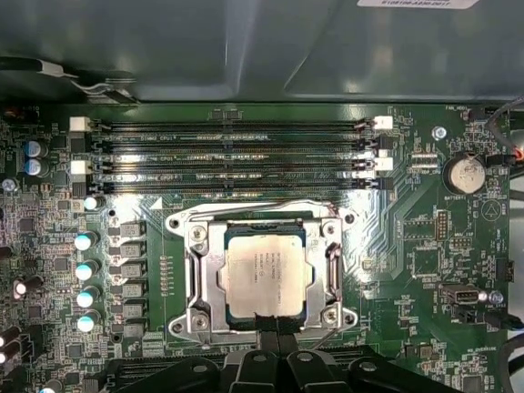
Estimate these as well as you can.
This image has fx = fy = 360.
What width must the gripper clear to close on the coin battery? (in m) Answer in a sentence.
Answer: My estimate is 0.024 metres.
What's the spatial distance between the green motherboard seen at [400, 272] and the coin battery seen at [463, 174]? (in m) Tell me briefly.
Answer: Looks like 0.065 metres.
